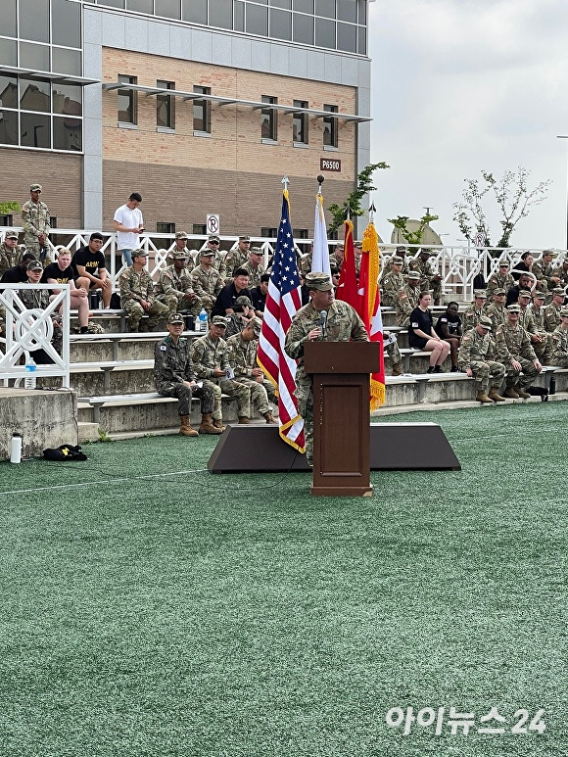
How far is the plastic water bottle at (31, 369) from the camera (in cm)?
1358.6
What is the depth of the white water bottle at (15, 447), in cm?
1255.5
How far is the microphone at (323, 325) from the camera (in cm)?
1086.7
